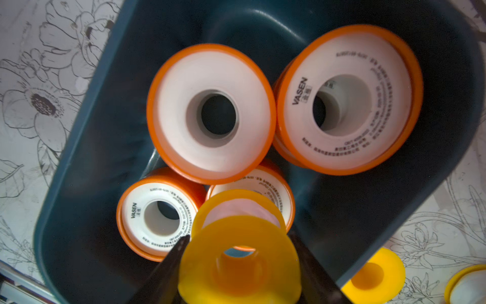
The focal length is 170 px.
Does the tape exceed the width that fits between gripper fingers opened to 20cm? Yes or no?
no
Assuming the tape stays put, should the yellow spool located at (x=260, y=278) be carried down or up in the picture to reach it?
up
